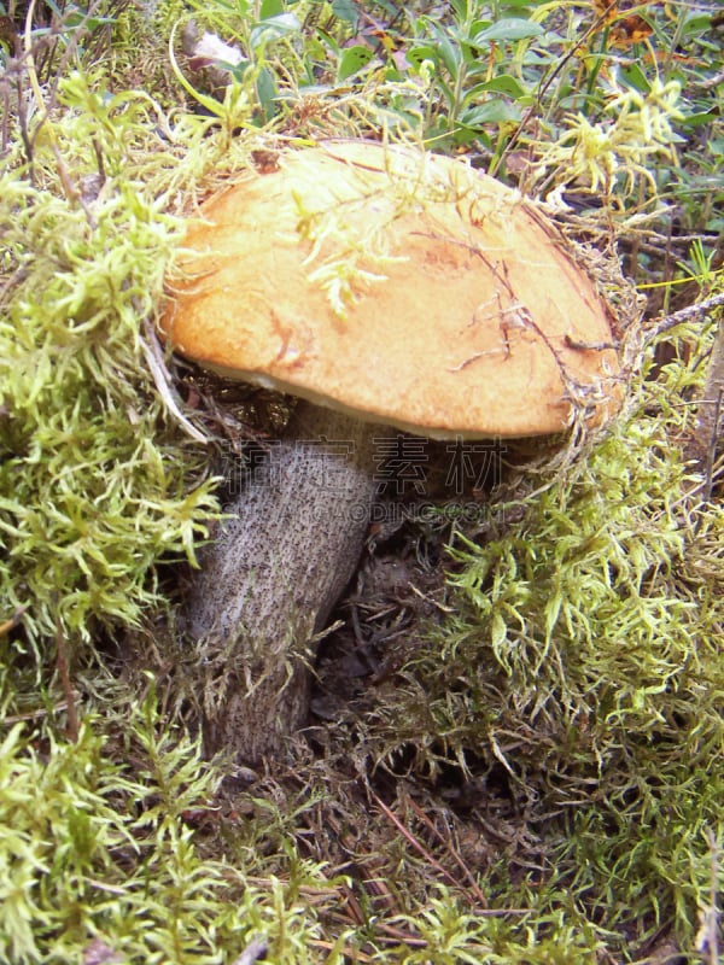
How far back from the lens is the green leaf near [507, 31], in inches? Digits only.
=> 11.8
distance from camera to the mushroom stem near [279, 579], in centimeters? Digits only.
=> 26.7
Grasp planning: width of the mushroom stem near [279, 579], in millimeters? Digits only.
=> 37
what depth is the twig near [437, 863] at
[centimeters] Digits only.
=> 26.7
